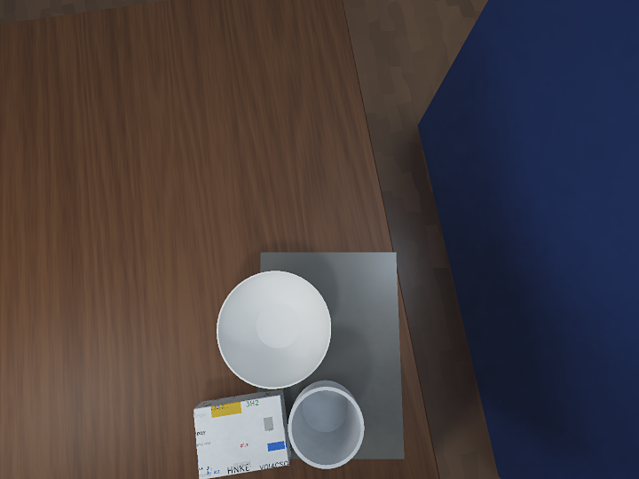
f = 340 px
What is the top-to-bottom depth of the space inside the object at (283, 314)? 4.6 centimeters.
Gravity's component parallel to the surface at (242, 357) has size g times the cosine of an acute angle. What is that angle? 43°.
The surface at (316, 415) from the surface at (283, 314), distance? 14.3 centimeters.
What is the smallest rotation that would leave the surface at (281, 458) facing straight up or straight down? 0°.
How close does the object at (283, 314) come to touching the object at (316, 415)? 1.1 centimeters.
